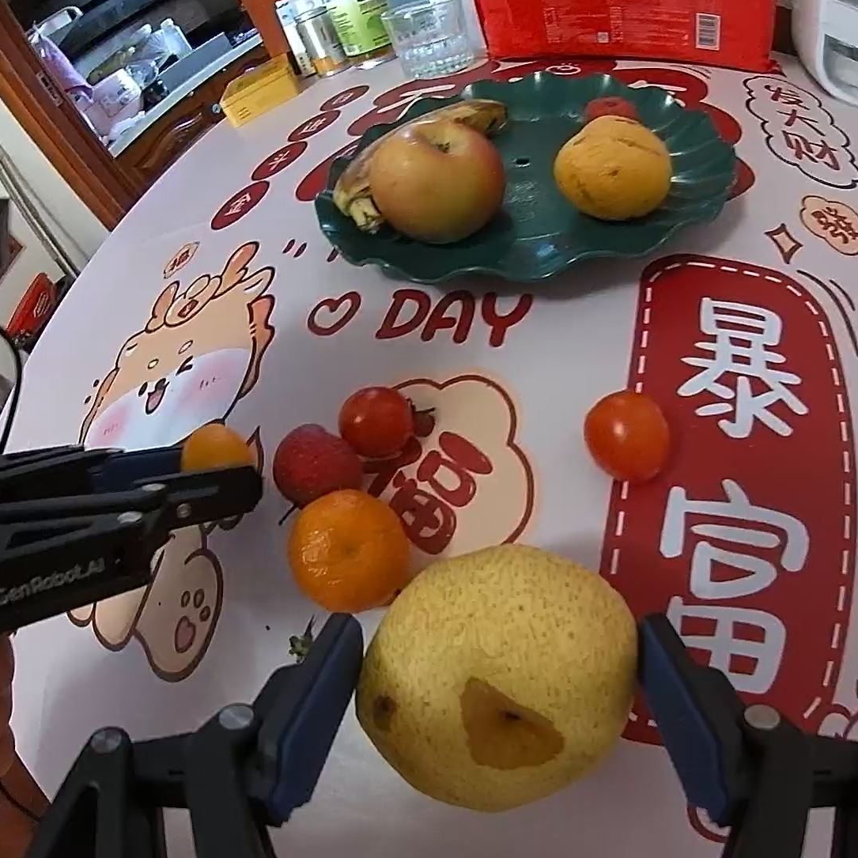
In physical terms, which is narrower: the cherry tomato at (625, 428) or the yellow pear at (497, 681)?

the cherry tomato

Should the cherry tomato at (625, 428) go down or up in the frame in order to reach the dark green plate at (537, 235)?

up

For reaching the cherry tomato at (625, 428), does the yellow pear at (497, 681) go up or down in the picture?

up

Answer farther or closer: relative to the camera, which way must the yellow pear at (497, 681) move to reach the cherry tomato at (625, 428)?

farther

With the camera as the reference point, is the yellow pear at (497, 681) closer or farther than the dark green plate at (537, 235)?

closer

